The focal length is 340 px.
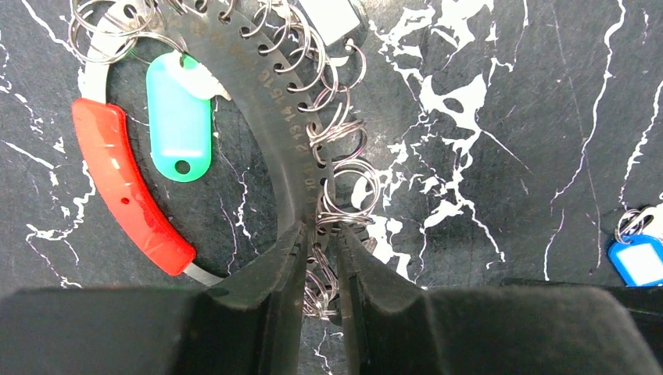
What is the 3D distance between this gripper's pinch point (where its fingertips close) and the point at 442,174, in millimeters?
60

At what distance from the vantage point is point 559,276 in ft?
0.59

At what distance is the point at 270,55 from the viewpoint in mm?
122

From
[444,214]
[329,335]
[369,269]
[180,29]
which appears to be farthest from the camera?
[329,335]

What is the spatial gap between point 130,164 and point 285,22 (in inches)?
3.20

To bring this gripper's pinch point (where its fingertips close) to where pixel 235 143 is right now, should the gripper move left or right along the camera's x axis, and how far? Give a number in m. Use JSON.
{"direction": "left", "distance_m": 0.034}

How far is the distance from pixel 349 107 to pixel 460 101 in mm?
46

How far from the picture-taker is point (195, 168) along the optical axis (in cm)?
13.5

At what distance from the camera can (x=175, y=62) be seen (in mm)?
119

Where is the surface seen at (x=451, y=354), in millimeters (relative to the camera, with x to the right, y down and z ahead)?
(11, 14, 30)

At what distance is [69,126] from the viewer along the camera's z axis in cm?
12.9

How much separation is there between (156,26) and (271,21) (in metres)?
0.04

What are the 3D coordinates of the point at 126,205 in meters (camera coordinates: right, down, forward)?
(-0.082, 0.006, 0.138)

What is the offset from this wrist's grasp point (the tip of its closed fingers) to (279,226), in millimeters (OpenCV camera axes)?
(-18, -1, 3)

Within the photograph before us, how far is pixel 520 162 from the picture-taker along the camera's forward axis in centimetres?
15.0

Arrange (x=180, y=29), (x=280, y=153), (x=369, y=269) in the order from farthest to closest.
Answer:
(x=280, y=153)
(x=180, y=29)
(x=369, y=269)

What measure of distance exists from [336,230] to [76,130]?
111 millimetres

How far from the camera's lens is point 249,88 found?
0.412 feet

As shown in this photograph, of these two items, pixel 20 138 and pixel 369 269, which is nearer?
pixel 369 269

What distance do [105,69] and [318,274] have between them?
12.2cm

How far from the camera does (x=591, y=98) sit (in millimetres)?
141

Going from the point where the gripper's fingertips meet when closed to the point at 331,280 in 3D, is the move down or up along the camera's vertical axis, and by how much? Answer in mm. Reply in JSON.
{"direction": "down", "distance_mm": 27}

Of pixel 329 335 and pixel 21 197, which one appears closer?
pixel 21 197

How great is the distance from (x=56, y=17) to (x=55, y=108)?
3.2 cm

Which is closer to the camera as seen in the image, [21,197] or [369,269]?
[369,269]

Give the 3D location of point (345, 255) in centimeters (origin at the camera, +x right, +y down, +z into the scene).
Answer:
(0.6, 2.0, 10.5)

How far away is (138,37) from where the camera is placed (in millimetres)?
118
